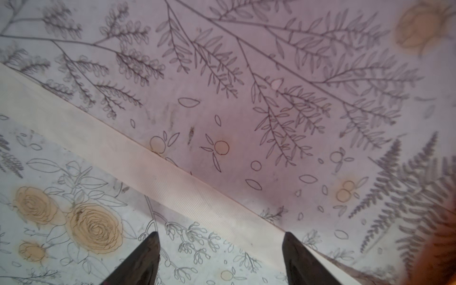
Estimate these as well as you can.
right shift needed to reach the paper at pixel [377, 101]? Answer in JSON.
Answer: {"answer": true}
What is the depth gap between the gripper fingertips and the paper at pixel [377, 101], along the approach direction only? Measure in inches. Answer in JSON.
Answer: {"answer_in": 0.8}
